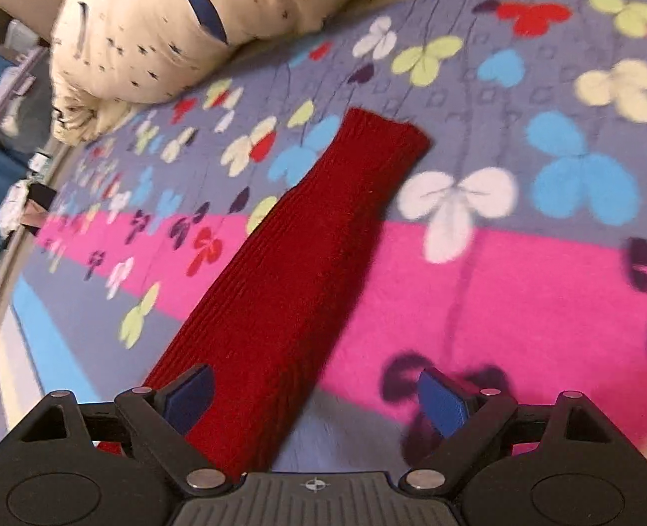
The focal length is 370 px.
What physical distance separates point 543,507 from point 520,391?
0.356ft

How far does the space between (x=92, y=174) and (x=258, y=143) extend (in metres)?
0.732

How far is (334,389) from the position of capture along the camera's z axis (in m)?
0.189

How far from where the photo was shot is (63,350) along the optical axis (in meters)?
0.452

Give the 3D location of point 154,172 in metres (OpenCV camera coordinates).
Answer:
(-0.259, -0.142, 0.523)

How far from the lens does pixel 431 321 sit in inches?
7.03

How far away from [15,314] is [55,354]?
1.963ft

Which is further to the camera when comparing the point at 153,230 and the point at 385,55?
the point at 153,230

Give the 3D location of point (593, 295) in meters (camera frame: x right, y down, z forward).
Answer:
(0.123, 0.013, 0.137)

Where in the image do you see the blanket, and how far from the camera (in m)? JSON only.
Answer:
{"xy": [544, 273], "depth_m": 0.156}

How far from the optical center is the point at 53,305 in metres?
0.575

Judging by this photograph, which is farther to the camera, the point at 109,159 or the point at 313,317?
the point at 109,159

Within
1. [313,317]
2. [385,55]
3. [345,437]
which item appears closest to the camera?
[345,437]

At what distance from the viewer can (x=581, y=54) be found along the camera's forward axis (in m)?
0.191

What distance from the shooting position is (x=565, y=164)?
17.1cm

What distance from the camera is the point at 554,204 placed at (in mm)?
166

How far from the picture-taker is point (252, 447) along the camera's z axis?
0.598ft

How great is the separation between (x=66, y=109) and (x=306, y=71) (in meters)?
0.963

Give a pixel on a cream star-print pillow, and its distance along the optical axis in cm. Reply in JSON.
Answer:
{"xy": [179, 24], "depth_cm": 39.1}
